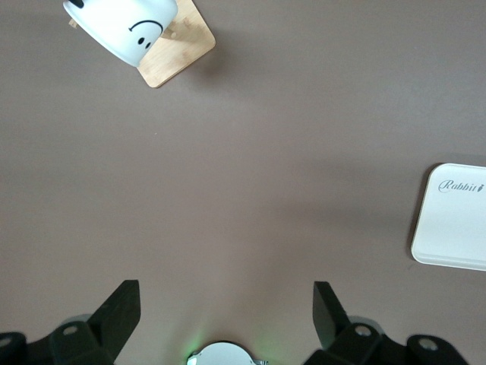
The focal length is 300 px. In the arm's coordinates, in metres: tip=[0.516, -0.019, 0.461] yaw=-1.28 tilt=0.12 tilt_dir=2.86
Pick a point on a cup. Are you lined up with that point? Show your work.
Cup: at (124, 26)
Where the gripper would land: (255, 173)
Error right in the picture ≈ -0.122 m
Error up in the picture ≈ 0.199 m
Picture right, in the arm's axes = (cos(yaw), sin(yaw)) = (cos(-1.28), sin(-1.28)) = (0.287, -0.958)
Picture up, in the arm's axes = (-sin(yaw), cos(yaw)) = (0.958, 0.287)
Move = error right × picture right + error up × picture up = -0.122 × (0.287, -0.958) + 0.199 × (0.958, 0.287) = (0.156, 0.174) m
New position = tip + move = (0.516, -0.019) + (0.156, 0.174) = (0.672, 0.155) m
Distance to move = √(0.156² + 0.174²) = 0.234 m
Lined up (within 0.02 m)? 0.234 ≥ 0.02, so no
